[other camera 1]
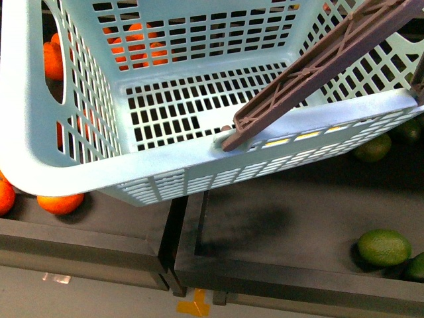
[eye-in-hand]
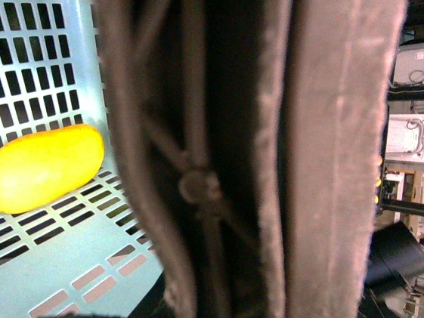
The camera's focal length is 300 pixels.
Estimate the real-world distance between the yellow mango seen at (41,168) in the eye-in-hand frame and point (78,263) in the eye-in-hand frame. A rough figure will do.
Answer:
approx 89 millimeters
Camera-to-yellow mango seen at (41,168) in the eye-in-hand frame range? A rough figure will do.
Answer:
255 millimeters, roughly.
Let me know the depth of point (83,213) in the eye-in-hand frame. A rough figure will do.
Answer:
272 millimeters, roughly.
